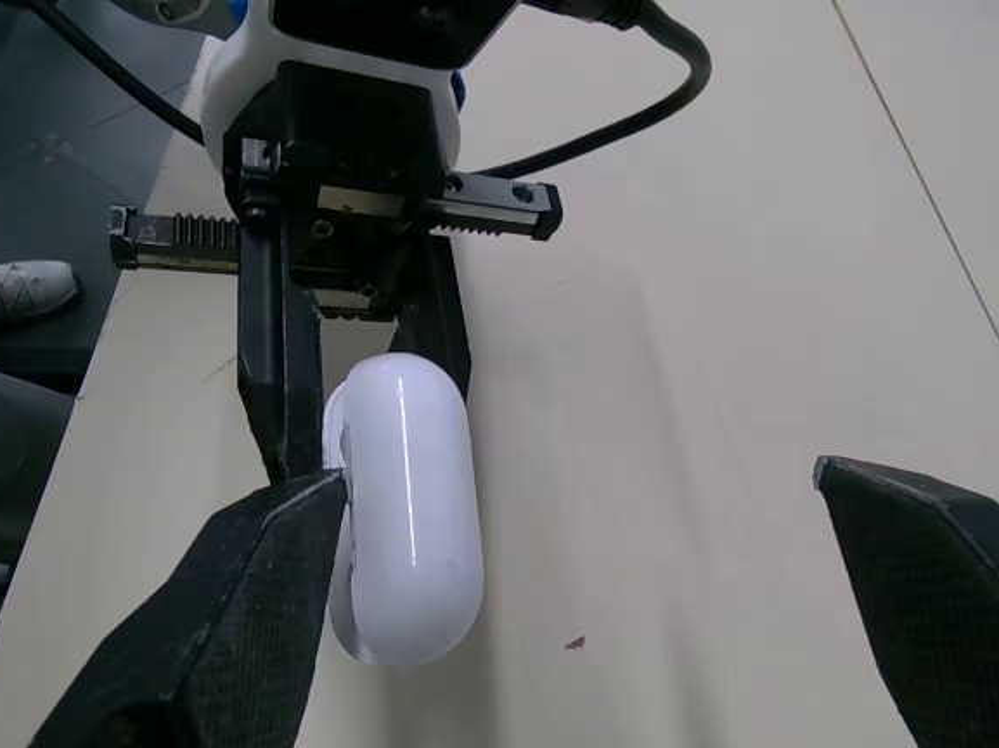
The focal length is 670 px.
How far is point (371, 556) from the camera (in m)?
0.102
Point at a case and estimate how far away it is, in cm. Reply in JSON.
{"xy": [407, 511], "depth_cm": 10.5}
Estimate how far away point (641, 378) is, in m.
0.273
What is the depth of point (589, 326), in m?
0.280
